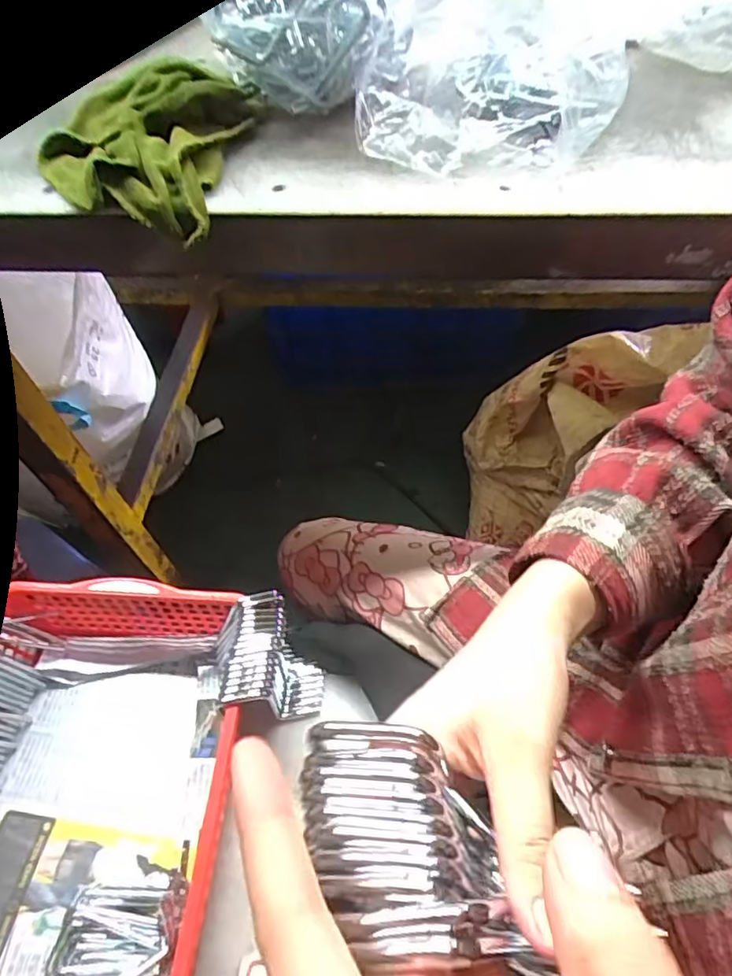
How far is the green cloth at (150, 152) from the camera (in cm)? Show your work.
Endpoints: (39, 147), (209, 225)
Actual span ≈ 14.7 cm
Apparent span = √((209 - 39)² + (225 - 147)²) = 187 px
Focal length ≈ 570 px
Depth = focal length × actual span / apparent span = 570 × 14.7 / 187 = 44.8 cm
